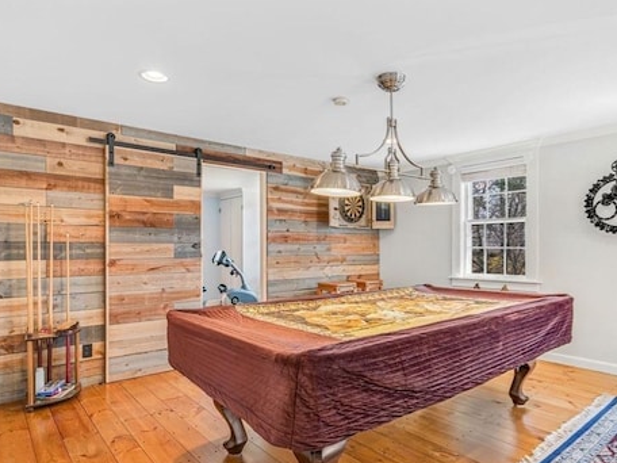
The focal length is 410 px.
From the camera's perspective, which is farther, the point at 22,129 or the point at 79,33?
the point at 22,129

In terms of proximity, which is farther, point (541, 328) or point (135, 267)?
point (135, 267)

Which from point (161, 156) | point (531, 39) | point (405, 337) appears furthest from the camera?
point (161, 156)

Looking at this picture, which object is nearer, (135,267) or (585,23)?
(585,23)

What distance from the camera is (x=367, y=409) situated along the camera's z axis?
158cm

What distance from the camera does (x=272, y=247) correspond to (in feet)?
15.6

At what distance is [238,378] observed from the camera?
1.70m

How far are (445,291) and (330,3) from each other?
7.99 ft

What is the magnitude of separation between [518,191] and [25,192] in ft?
15.2

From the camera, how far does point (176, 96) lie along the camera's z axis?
3.11 m

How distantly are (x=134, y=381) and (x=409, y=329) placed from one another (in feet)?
9.47

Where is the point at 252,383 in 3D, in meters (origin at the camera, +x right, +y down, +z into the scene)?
(-0.22, 0.60, 1.62)

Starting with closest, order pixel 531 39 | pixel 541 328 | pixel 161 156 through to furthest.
pixel 531 39 < pixel 541 328 < pixel 161 156

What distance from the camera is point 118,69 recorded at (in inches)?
105

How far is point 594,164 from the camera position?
3723 millimetres

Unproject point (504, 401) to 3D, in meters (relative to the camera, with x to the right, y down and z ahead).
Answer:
(1.50, 1.31, 3.01)

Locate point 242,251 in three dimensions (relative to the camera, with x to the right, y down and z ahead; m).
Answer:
(-1.00, 0.31, 6.47)

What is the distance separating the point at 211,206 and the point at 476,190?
4439 mm

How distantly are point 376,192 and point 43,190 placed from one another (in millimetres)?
2706

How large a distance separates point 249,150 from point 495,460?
12.0 feet

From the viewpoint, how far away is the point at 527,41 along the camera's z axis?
7.06 feet

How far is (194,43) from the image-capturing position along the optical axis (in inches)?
91.2

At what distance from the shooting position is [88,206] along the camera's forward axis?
12.1 feet
